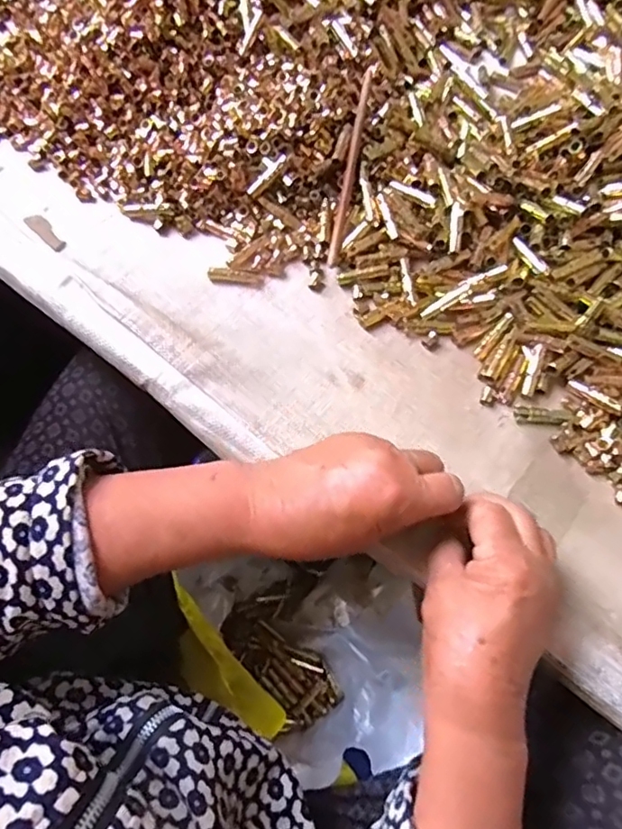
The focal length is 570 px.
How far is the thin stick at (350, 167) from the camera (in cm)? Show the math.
Edges: (372, 66), (331, 267)
Real size ≈ 16.4 cm
Apparent size = √((372 − 331)² + (267 − 66)²) = 205 px
Depth = focal length × real size / apparent size = 570 × 16.4 / 205 = 45.6 cm
